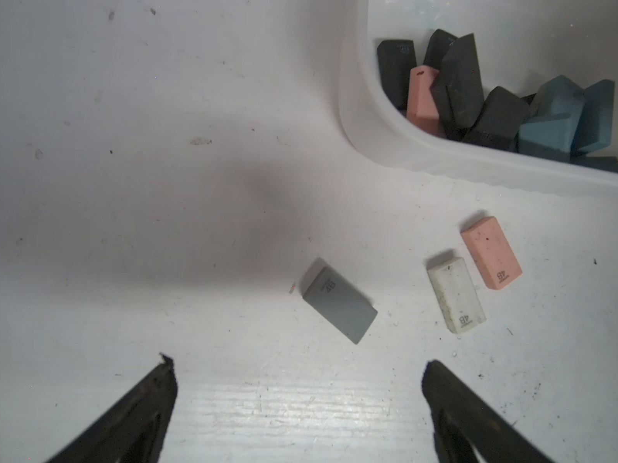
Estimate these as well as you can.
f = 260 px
Left or right: which way must the jaws travel to line up with the pink eraser seen at column 494, row 257? Tell me briefly.
My answer: right.

Describe the move, relative to the hand, that would put the fingertips at the white storage box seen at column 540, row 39. Report lengths in mm. A rough figure will do. Answer in a sentence.
Go 202 mm to the right, 120 mm up and 193 mm forward.

In the approach direction, what's the distance between the fingertips and the pink eraser seen at column 494, row 257, in mm? A rough figure will do. Tell me briefly.
93 mm in the pointing direction.

In the eye-in-hand camera, how far vertically is the black eraser seen at column 396, row 53 from the gripper's approach line, in mm? A rough figure will do. Tell me briefly.
Approximately 107 mm up.

I'd like the distance from the camera to the white eraser seen at column 455, row 294. Report lengths in mm. A rough figure will do. Tell me briefly.
Estimated at 178 mm.

Would a move to the left bring the gripper in line with the white eraser seen at column 455, row 294?
No

what's the forward distance to the black eraser seen at column 396, row 53 from the fingertips along the tool axis
Report lengths in mm. A rough figure will do. Tell me briefly.
150 mm in the pointing direction.

Need to know: does aligning with the black eraser seen at column 396, row 53 require a leftward move of the jaws?
No

